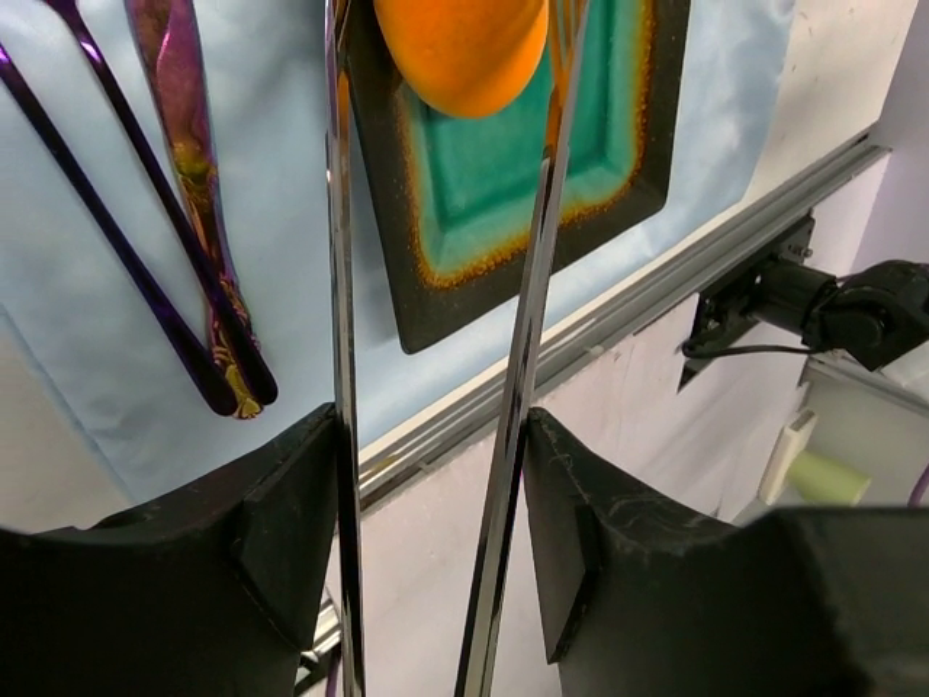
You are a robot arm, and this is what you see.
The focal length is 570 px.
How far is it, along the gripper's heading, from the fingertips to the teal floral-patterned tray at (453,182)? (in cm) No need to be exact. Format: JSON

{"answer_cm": 14}

